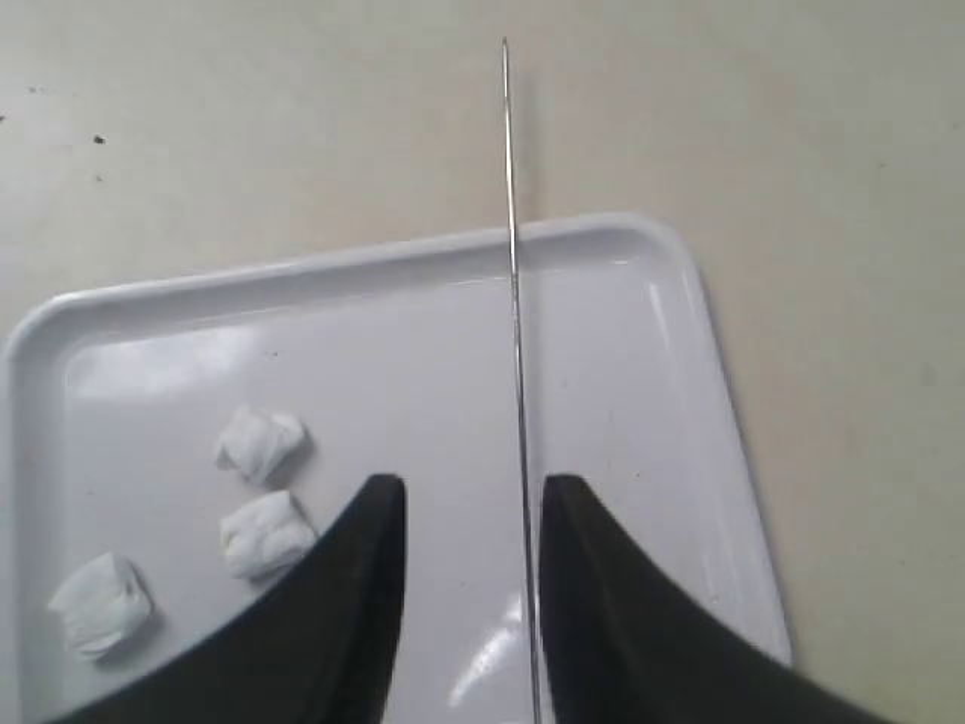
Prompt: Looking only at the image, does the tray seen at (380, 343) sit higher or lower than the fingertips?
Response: higher

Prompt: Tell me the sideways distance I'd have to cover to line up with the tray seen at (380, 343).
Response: left 1.4 in

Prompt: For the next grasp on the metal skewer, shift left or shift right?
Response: right

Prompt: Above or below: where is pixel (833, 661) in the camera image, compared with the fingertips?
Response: below

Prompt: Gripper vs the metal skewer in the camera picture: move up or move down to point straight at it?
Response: up

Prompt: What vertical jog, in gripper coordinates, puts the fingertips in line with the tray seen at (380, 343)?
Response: down 1.2 in

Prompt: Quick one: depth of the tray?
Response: 11.0 in

